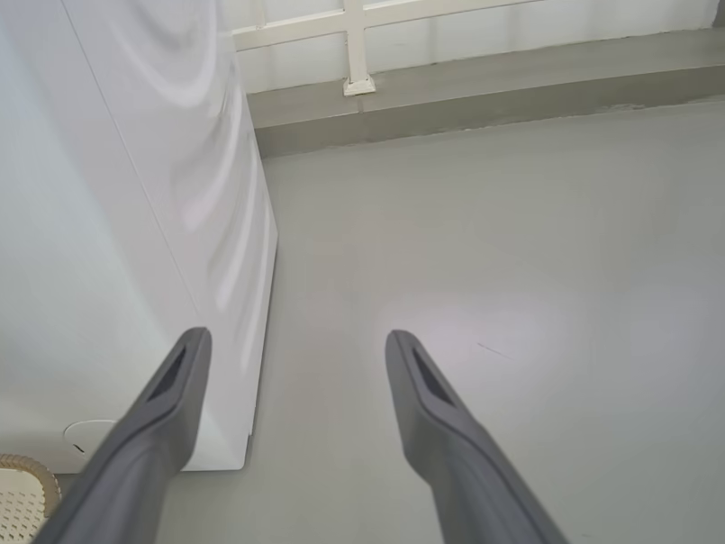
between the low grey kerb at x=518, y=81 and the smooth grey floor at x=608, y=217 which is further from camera The low grey kerb.
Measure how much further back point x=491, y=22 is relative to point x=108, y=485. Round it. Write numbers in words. Eighty-six centimetres.
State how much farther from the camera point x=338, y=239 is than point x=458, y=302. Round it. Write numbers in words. Eleven centimetres.
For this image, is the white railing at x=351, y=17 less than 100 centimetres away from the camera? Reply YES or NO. YES.
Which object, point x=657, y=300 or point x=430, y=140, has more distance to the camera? Point x=430, y=140.
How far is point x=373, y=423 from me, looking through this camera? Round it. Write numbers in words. Forty-five centimetres.
